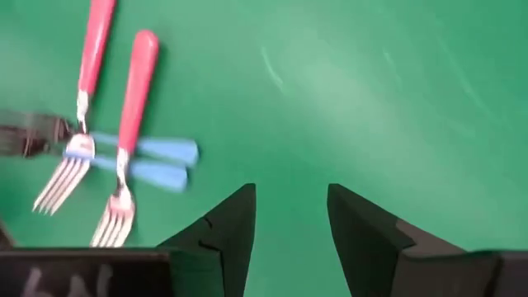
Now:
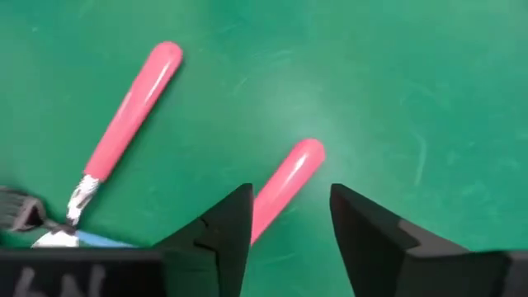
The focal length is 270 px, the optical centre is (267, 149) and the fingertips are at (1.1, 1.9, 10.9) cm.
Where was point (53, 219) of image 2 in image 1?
[72, 128]
